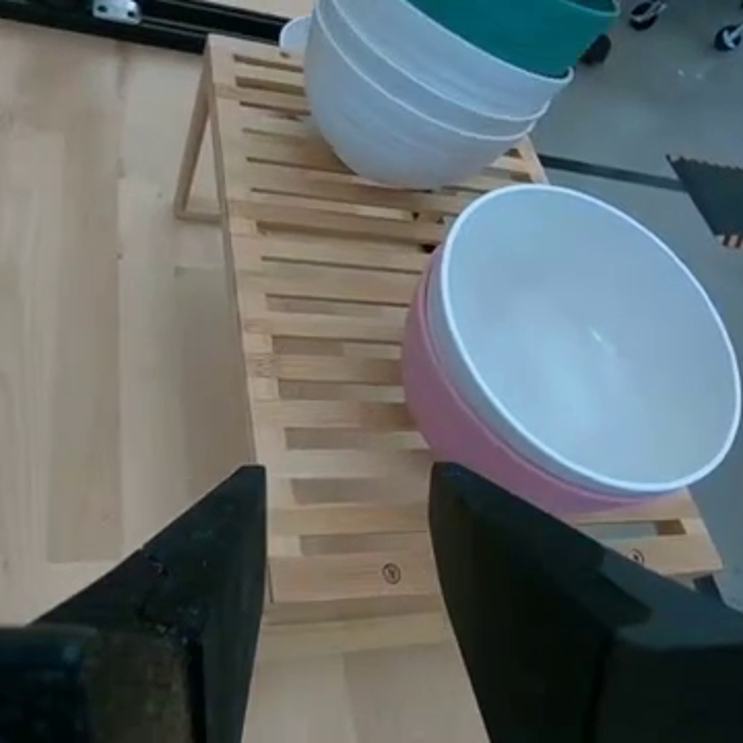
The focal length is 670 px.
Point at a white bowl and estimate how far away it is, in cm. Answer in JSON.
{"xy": [583, 347], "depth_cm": 33.6}
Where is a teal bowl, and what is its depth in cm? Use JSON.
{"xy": [537, 31], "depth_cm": 32.3}
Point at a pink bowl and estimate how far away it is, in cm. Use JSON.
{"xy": [465, 442], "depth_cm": 27.6}
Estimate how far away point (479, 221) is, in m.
0.30
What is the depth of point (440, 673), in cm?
44.7
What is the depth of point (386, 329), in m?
0.37
